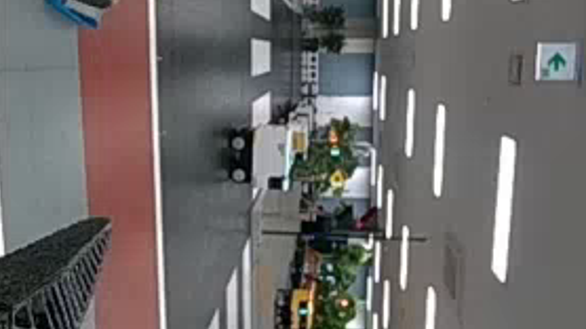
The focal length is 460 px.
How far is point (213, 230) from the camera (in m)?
4.684
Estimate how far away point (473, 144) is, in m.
4.929
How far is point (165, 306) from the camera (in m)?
3.271
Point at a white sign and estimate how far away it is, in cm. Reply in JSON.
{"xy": [557, 55], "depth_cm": 275.6}
